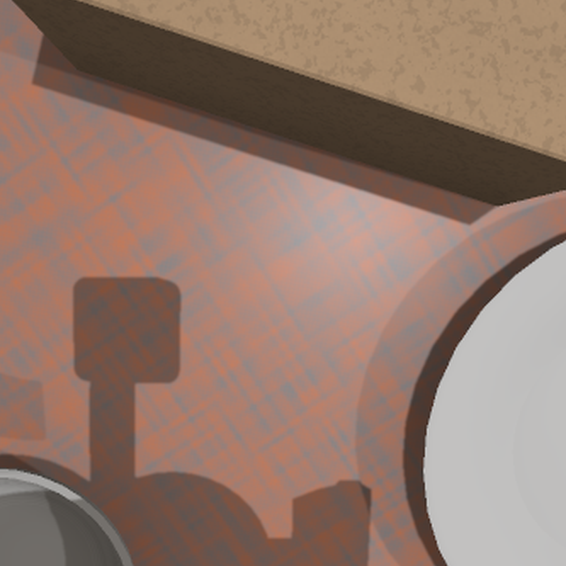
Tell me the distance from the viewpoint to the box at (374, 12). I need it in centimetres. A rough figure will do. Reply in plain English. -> The distance between the lens and the box at (374, 12) is 14 cm.
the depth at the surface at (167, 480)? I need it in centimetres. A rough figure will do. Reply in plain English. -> In camera coordinates, the surface at (167, 480) has a depth of 22 cm.
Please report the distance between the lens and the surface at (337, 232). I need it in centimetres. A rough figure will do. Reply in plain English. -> From the viewpoint of this photo, the surface at (337, 232) is 22 cm away.
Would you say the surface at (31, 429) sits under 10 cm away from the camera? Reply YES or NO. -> NO
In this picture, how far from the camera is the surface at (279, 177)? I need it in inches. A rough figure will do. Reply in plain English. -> The range from the camera to the surface at (279, 177) is 8 in.
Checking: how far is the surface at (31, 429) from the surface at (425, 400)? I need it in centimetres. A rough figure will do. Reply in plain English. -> The surface at (31, 429) and the surface at (425, 400) are 15 cm apart.
